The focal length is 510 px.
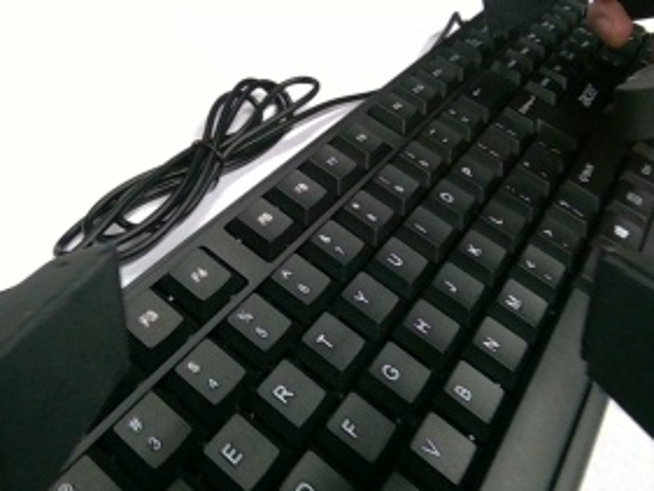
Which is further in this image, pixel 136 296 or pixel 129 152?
pixel 129 152

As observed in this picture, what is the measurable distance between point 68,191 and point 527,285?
16.4 cm

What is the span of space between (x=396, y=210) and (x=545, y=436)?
8.3 centimetres

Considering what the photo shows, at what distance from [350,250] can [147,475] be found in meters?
0.084

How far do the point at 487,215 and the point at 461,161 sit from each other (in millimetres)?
27

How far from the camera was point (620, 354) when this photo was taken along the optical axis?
3.29 inches

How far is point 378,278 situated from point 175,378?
2.69 inches

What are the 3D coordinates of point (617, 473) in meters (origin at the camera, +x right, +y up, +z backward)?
(0.086, -0.067, -0.153)

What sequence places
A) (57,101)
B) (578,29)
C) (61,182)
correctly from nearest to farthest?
1. (61,182)
2. (57,101)
3. (578,29)

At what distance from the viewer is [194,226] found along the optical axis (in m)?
0.180

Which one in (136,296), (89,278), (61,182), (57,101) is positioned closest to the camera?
(89,278)

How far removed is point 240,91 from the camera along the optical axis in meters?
0.218

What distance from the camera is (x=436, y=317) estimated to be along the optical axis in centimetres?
15.3

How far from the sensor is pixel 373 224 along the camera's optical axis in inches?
6.66

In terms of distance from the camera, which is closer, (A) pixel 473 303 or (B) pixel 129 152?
(A) pixel 473 303

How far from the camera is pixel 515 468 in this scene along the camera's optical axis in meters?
0.132

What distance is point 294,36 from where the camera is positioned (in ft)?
0.890

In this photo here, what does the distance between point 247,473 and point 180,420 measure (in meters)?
0.020

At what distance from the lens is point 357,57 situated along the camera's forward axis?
0.878 ft

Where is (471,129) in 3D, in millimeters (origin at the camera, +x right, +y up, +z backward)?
(60, 49, -213)

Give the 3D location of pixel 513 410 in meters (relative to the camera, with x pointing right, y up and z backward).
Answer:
(0.052, -0.046, -0.143)

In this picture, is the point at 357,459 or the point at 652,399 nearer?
the point at 652,399

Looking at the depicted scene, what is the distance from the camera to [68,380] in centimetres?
7.2
